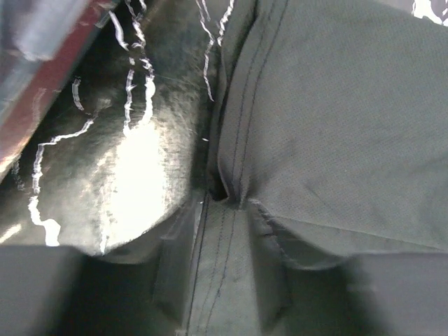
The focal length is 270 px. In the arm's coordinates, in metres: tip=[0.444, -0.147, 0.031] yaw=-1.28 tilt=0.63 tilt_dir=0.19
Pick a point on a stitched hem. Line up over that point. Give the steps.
Stitched hem: at (232, 175)
Where the gripper would land: (219, 195)
Error right in the image ≈ 0.007 m
Error up in the image ≈ 0.014 m
Image right, in the arm's axes = (cos(yaw), sin(yaw)) = (cos(-1.28), sin(-1.28)) = (0.287, -0.958)
Image up, in the arm's axes = (-sin(yaw), cos(yaw)) = (0.958, 0.287)
Move = error right * image right + error up * image up = 0.007 * (0.287, -0.958) + 0.014 * (0.958, 0.287) = (0.015, -0.003) m
New position = tip + move = (0.444, -0.147) + (0.015, -0.003) = (0.459, -0.150) m
Length of the move = sqrt(0.015^2 + (-0.003)^2) = 0.015 m
Lined up to begin with (within 0.02 m)? 0.015 < 0.02, so yes
